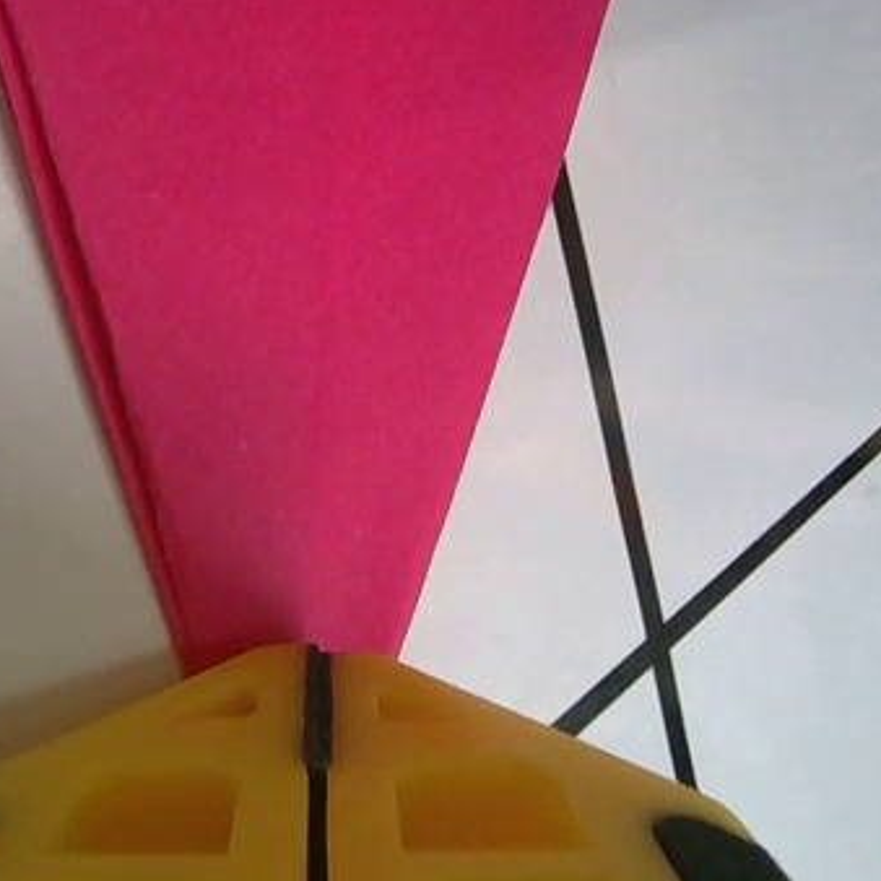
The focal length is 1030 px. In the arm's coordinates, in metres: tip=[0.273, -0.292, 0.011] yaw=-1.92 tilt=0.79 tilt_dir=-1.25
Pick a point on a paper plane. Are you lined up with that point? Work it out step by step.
Paper plane: at (284, 141)
Where the gripper would land, going straight down: (293, 690)
Error right in the image ≈ -0.003 m
Error up in the image ≈ 0.051 m
Image right, in the arm's axes = (cos(yaw), sin(yaw)) = (cos(-1.92), sin(-1.92)) = (-0.342, -0.940)
Image up, in the arm's axes = (-sin(yaw), cos(yaw)) = (0.940, -0.342)
Move = error right * image right + error up * image up = -0.003 * (-0.342, -0.940) + 0.051 * (0.940, -0.342) = (0.049, -0.015) m
New position = tip + move = (0.273, -0.292) + (0.049, -0.015) = (0.322, -0.307) m
Distance to move = sqrt(0.049^2 + (-0.015)^2) = 0.051 m
Lined up (within 0.02 m)? 0.051 >= 0.02, so no
